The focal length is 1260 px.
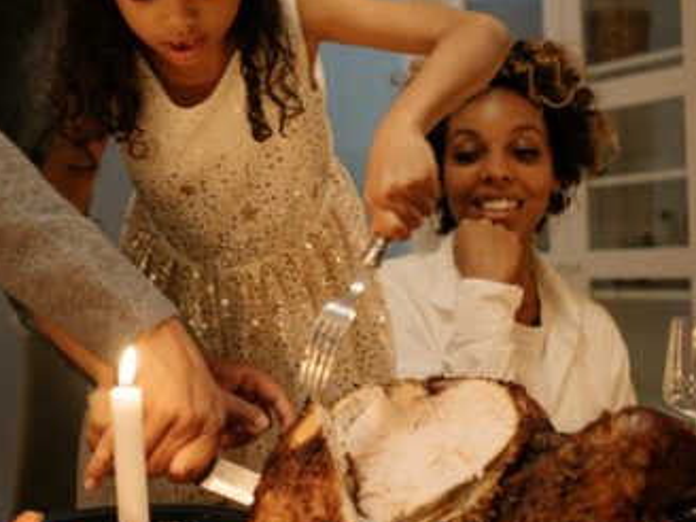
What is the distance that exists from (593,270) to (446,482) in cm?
248

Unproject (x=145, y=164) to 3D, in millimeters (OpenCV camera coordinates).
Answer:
(-259, -124, 1597)

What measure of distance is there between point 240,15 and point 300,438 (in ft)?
2.39

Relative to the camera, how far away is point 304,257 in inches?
65.2

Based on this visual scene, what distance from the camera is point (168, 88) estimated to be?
160cm

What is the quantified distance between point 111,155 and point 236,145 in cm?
190

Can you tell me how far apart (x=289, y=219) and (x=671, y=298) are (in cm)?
174

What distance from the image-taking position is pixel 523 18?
364 centimetres

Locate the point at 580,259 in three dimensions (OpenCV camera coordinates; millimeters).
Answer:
(621, -4, 3402)

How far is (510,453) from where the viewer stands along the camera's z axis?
0.95 meters

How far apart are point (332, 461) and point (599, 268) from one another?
2.48 m

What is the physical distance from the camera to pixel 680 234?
123 inches

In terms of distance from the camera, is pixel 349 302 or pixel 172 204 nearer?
pixel 349 302

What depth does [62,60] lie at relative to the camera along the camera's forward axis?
1477 millimetres

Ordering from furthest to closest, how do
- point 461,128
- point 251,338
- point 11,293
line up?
1. point 461,128
2. point 251,338
3. point 11,293

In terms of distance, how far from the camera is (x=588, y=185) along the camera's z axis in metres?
3.36

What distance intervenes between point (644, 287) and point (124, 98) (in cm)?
201

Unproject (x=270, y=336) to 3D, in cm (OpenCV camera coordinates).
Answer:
(-10, 10, 164)

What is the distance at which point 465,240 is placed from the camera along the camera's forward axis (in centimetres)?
211

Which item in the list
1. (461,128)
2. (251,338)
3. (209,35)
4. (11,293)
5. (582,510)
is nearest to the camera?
(582,510)

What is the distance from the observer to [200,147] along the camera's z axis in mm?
1582

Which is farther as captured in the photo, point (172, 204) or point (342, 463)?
point (172, 204)

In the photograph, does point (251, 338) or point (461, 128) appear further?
point (461, 128)
